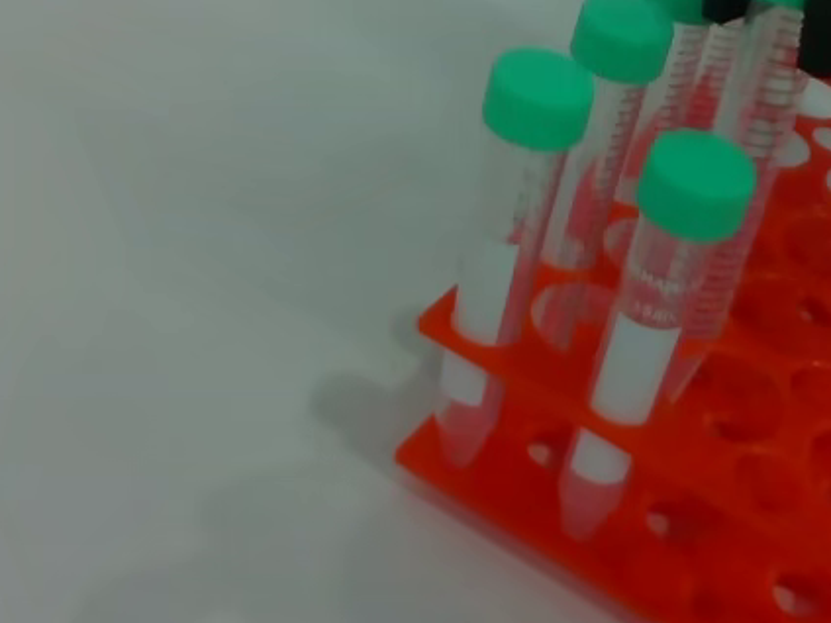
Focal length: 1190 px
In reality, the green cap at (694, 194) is 19 mm wide.
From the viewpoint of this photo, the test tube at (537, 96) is 221 mm away.
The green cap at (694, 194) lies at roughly 211 mm from the camera.
